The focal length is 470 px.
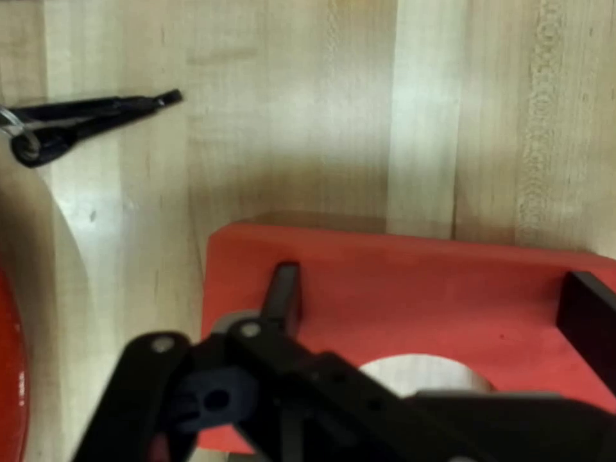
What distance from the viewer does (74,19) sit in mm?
186

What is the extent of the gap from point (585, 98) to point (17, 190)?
227mm

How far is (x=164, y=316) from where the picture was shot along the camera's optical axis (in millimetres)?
199

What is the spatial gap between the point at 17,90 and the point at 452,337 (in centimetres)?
18.9

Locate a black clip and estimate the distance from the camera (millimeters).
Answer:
(88,115), 182 millimeters

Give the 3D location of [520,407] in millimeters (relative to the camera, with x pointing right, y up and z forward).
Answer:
(41, -34, 88)

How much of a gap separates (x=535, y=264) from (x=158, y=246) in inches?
5.64

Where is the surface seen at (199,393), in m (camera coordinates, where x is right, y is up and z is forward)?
(-0.025, -0.037, 0.110)

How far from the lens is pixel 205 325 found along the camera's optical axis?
0.17 metres

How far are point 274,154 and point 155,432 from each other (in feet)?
0.40

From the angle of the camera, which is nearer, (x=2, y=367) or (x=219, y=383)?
(x=219, y=383)

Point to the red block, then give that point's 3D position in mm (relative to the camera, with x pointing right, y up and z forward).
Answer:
(434, 301), at (44, -25, 160)

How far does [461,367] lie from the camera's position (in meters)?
0.19

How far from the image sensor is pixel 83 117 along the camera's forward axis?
0.601ft

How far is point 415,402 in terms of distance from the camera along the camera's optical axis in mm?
90

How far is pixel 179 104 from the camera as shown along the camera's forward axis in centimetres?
18.7

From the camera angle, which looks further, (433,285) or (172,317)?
(172,317)

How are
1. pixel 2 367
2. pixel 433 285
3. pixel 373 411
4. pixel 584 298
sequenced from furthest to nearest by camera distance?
pixel 2 367
pixel 433 285
pixel 584 298
pixel 373 411

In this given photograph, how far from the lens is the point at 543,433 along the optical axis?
82 millimetres
